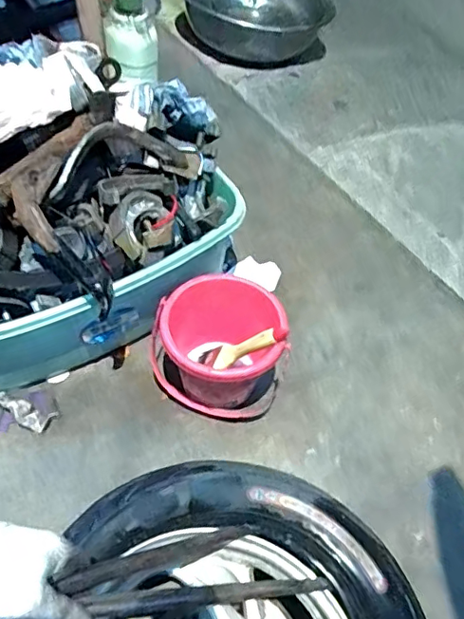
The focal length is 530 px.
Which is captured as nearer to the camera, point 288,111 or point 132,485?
point 132,485

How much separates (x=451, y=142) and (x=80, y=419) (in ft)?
3.39

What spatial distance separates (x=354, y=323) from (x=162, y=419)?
33.3 centimetres

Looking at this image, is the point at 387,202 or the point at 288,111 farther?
the point at 288,111

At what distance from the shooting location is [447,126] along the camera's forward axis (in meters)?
1.30

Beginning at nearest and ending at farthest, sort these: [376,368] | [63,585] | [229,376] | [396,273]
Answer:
[63,585] < [229,376] < [376,368] < [396,273]

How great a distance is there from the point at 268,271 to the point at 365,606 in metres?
0.55

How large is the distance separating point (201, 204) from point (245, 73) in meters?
0.66

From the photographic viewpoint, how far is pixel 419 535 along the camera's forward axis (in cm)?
62.4

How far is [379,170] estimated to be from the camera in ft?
3.65

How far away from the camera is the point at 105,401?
0.71 m

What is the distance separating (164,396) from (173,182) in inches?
10.99

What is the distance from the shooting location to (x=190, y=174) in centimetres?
72.1

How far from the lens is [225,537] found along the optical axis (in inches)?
18.07

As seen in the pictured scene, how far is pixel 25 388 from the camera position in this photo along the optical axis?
27.99 inches

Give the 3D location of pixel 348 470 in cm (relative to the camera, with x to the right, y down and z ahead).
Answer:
(15.1, 20.8, 66.6)

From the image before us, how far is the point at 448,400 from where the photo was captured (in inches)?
29.59

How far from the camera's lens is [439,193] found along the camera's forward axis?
110.3 centimetres

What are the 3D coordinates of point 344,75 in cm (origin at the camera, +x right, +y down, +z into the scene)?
(27.1, -55.2, 135.9)

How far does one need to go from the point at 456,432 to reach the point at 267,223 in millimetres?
464

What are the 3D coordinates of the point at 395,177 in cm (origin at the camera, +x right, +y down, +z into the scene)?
(32.7, -26.0, 110.9)

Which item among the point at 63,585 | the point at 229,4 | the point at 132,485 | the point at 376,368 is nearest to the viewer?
the point at 63,585

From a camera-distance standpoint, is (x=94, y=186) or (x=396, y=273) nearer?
(x=94, y=186)
